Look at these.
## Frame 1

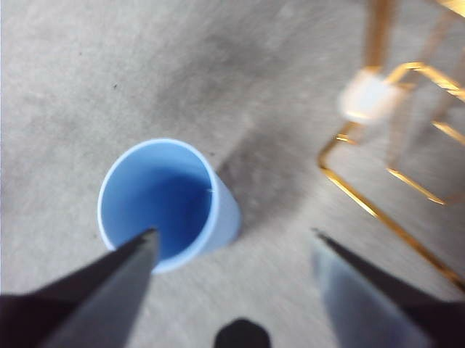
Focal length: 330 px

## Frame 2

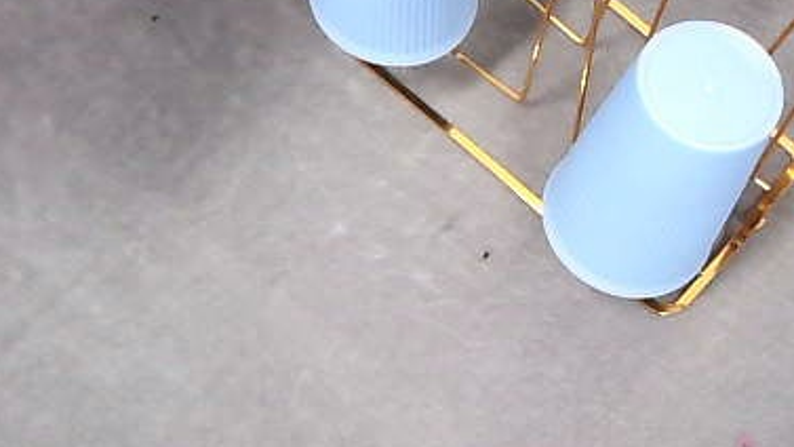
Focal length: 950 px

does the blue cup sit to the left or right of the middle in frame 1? Left.
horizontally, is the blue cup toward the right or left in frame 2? Right.
